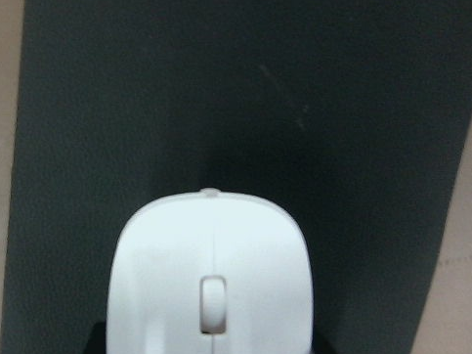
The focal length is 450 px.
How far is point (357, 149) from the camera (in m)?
0.166
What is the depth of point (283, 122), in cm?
16.2
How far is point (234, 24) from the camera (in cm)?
15.5
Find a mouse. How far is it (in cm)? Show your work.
Location: (211, 306)
Edges: (107, 301), (312, 301)
Apparent size = 312 - 107 = 205 px
True size ≈ 5.6 cm
Distance = focal length * true size / apparent size = 450 * 5.6 / 205 = 12.3 cm
